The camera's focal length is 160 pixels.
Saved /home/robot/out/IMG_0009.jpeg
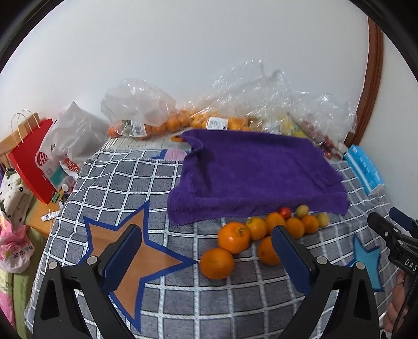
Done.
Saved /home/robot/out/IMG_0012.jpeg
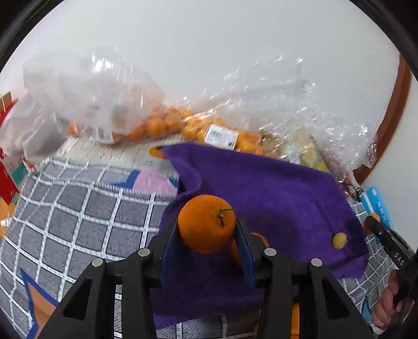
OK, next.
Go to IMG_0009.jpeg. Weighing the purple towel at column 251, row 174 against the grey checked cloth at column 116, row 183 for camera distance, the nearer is the grey checked cloth.
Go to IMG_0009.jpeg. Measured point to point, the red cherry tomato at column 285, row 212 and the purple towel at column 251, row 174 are 11 centimetres apart.
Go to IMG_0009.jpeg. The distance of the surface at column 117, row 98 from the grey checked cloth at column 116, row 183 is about 17 centimetres.
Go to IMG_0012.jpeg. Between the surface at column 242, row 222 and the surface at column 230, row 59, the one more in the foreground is the surface at column 242, row 222.
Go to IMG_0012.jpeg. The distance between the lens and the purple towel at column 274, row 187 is 25 centimetres.
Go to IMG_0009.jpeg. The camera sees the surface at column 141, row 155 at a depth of 33 centimetres.
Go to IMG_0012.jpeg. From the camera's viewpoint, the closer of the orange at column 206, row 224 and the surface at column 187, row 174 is the orange at column 206, row 224.
